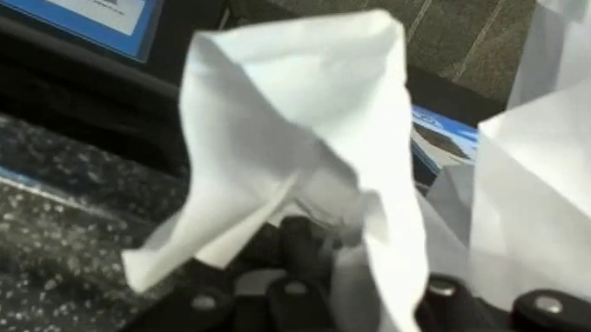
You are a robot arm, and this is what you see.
1. nearer the camera? pixel (493, 39) or pixel (251, 278)
pixel (251, 278)
2. nearer the camera? pixel (116, 76) or pixel (332, 293)
pixel (332, 293)
3. nearer the camera? pixel (168, 328) or pixel (360, 265)
pixel (168, 328)
4. Please tell me the depth of pixel (308, 322) as seen from the camera. In cm, please. Digits only.
11.5
5. How far would I have to move to get from pixel (251, 278) to pixel (308, 322) in a straight line? In cm, please. Digits only.
4.4
6. Work out how far pixel (360, 265) is from pixel (116, 76). In cm, please. Digits only.
22.8
